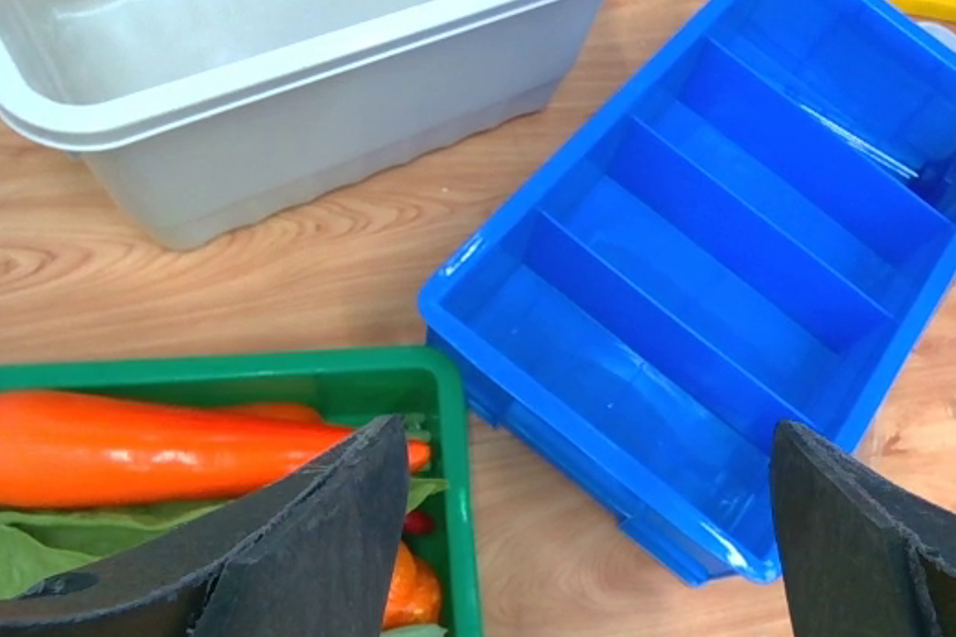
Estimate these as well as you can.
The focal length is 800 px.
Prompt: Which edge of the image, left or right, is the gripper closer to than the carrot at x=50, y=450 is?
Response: right

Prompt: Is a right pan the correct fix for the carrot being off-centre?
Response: no

